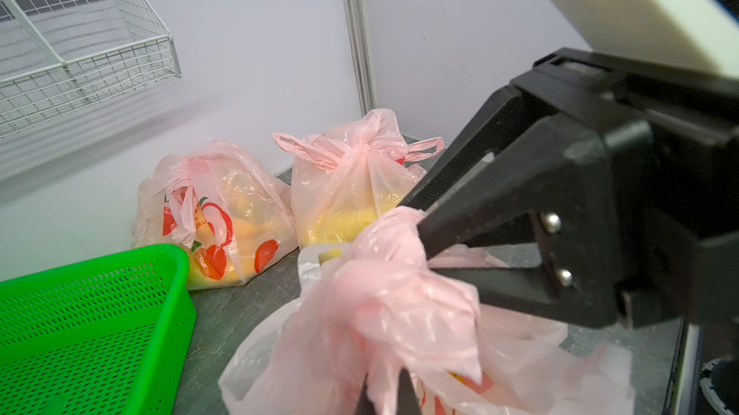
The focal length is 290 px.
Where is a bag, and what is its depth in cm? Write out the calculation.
Location: (214, 206)
Endpoints: (156, 169), (268, 266)
Apparent size = sqrt((268 - 156)^2 + (266 - 169)^2) = 148 px
Real size: about 21.5 cm
Depth = focal length * real size / apparent size = 290 * 21.5 / 148 = 42.1 cm
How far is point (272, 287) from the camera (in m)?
0.449
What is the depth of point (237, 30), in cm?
55.3
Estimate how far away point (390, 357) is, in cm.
7.9
